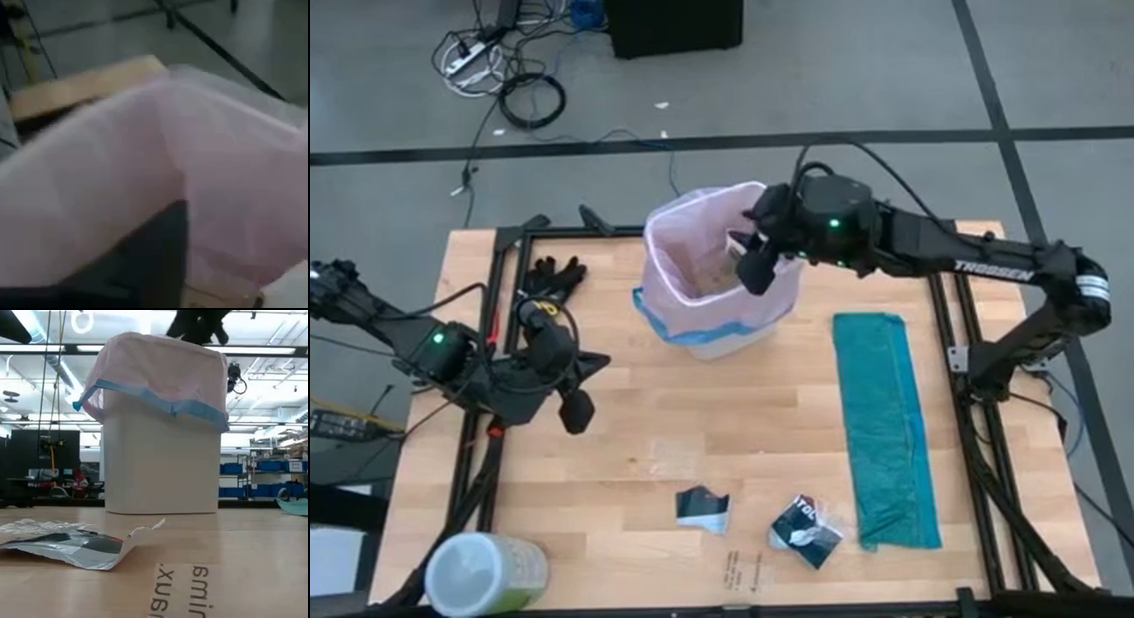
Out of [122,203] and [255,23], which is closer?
[122,203]

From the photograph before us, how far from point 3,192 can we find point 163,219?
125 millimetres

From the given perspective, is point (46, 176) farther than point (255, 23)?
No

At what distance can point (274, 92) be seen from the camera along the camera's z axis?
1985 millimetres

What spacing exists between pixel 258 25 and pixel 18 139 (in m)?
2.44

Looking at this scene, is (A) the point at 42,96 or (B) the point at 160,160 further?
(A) the point at 42,96

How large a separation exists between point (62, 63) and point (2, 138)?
1.89m

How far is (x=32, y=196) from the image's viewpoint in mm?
203

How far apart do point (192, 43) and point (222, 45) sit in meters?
0.21

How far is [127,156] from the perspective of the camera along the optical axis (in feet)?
0.76

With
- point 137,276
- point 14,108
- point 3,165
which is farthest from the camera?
point 14,108

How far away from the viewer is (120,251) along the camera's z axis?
75mm

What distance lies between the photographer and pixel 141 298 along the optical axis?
0.207 feet

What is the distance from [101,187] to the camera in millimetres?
228

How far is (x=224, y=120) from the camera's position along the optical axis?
21.0cm

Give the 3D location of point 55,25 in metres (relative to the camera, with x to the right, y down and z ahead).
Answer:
(-0.698, -0.932, 2.733)

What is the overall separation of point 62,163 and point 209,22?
2708mm

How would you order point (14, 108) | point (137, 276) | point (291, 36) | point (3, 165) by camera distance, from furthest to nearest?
1. point (291, 36)
2. point (14, 108)
3. point (3, 165)
4. point (137, 276)

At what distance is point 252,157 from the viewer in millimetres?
208

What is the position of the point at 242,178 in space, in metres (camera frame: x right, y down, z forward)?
(0.057, 0.016, 0.218)

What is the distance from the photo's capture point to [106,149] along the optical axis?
0.729 feet

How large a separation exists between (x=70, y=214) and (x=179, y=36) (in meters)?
2.50

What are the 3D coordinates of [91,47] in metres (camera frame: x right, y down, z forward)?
(-0.409, -0.721, 2.506)
